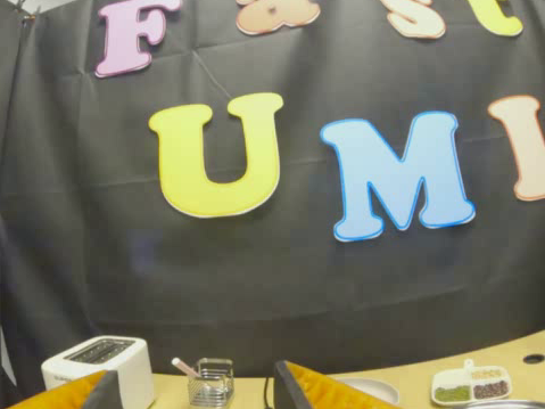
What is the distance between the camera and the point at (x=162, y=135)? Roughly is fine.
891 millimetres
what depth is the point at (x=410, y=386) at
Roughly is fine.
650 millimetres
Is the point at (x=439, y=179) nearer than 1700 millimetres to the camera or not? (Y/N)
Y
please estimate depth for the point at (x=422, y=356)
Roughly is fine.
794 millimetres
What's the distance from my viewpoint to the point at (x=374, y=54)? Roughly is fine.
903 millimetres
